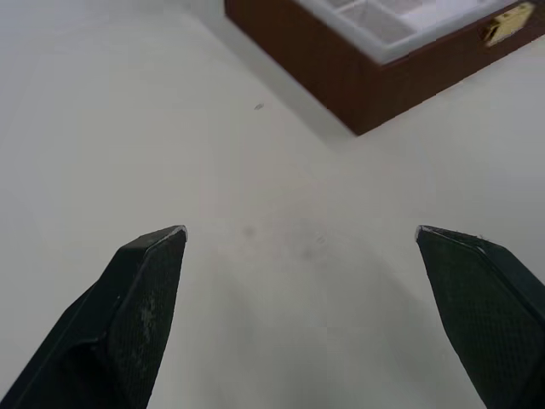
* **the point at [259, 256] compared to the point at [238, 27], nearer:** The point at [259, 256]
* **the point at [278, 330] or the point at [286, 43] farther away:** The point at [286, 43]
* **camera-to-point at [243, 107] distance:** 233 millimetres
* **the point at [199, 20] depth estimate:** 290 millimetres
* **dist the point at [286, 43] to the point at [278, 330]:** 186 millimetres
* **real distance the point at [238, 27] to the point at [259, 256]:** 205 millimetres
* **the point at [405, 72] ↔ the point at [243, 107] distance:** 105 millimetres
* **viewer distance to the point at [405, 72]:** 193 millimetres
